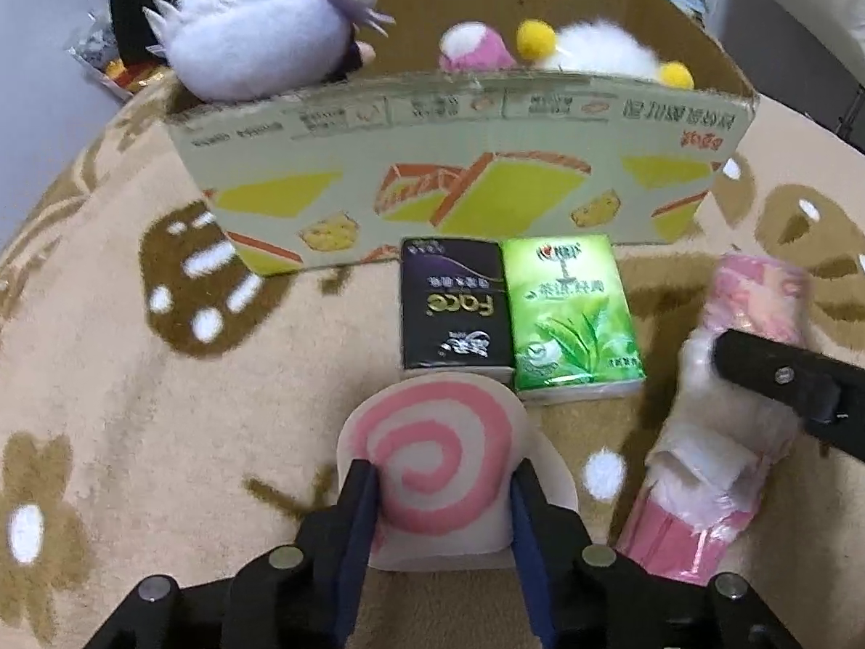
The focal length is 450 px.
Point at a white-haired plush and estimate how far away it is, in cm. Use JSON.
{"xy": [259, 40], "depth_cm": 10.0}
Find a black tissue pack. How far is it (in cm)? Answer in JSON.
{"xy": [455, 305], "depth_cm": 18.3}
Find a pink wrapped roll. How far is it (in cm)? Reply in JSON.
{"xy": [731, 392], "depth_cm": 13.9}
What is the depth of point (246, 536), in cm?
16.7
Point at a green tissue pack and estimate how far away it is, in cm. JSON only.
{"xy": [568, 320], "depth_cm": 17.7}
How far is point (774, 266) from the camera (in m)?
0.14
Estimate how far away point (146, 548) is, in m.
0.16
